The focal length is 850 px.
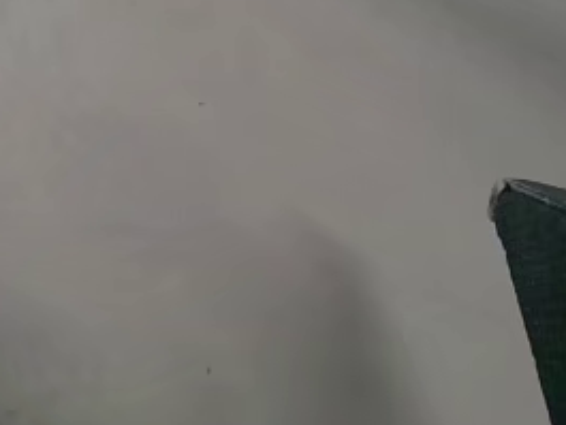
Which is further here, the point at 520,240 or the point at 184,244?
the point at 184,244

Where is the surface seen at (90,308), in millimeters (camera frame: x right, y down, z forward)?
(-26, 13, 114)

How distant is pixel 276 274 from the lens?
130 millimetres

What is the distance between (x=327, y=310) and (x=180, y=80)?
0.047m

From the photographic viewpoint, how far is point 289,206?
0.138 metres

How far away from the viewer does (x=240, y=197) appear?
13.5 centimetres

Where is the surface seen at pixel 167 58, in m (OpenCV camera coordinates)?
(-0.020, -0.027, 0.146)

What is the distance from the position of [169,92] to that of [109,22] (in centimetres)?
1.9

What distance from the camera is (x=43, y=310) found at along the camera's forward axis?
0.111 metres

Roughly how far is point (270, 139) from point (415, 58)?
43 millimetres

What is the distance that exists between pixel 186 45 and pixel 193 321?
5.4 centimetres

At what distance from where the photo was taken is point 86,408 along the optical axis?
10.6 cm

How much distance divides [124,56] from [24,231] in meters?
0.041

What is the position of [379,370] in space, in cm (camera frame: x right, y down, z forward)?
(1.3, 2.2, 12.4)

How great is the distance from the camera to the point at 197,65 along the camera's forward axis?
0.484 ft

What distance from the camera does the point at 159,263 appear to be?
12.3cm

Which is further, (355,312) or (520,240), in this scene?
(355,312)

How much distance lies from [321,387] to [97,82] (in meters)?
0.061

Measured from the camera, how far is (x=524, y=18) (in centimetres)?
19.2

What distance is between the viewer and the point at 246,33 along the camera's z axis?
0.514 feet
